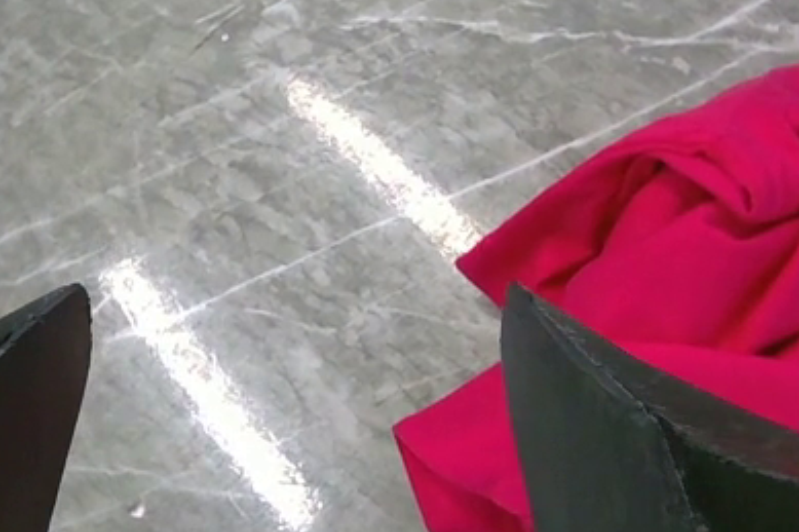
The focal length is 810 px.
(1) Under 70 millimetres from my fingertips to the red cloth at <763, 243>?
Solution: no
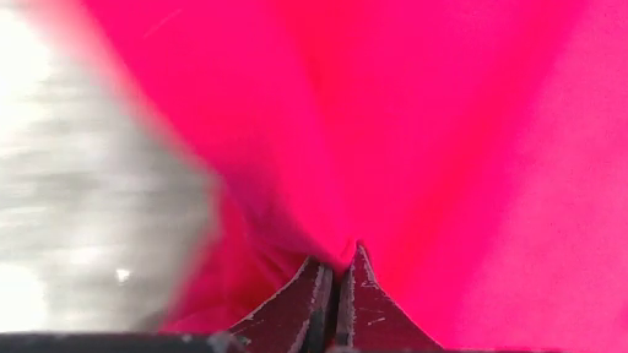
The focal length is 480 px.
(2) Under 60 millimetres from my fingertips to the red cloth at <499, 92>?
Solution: no
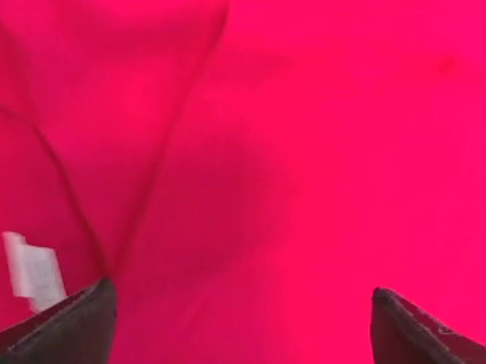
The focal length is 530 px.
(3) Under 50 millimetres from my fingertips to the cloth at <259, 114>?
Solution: no
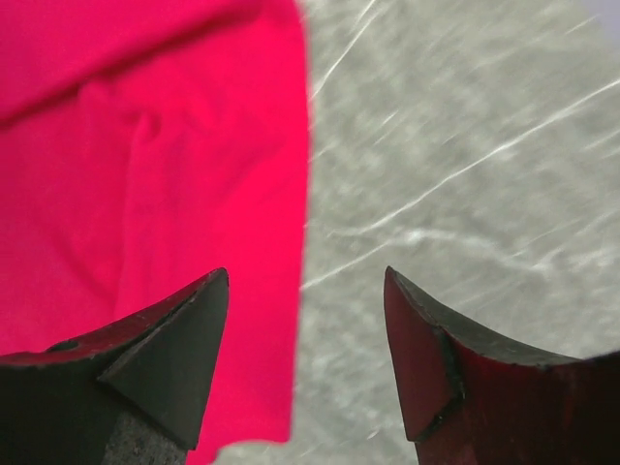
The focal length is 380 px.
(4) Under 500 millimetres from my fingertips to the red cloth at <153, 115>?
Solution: yes
